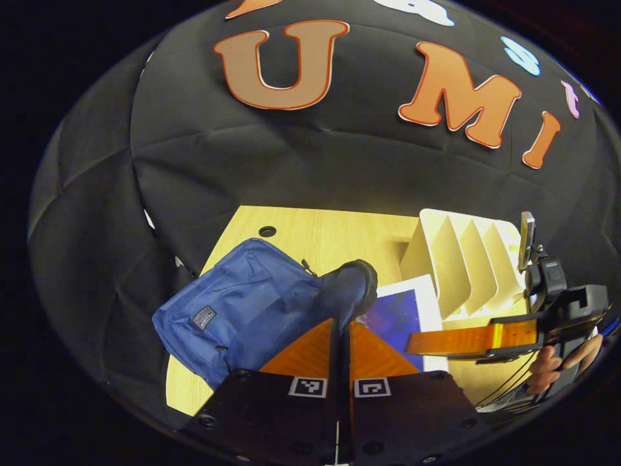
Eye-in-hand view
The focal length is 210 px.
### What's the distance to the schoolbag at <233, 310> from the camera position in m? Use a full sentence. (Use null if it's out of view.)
The estimated depth of the schoolbag at <233, 310> from the camera is 0.335m.

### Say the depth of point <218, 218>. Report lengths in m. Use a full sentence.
Point <218, 218> has a depth from the camera of 0.742m.

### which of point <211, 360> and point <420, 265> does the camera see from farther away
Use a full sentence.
For point <211, 360> versus point <420, 265>, the deeper object is point <420, 265>.

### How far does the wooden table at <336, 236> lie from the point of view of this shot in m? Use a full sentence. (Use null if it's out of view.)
The estimated depth of the wooden table at <336, 236> from the camera is 0.627m.

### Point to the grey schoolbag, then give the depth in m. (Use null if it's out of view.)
null

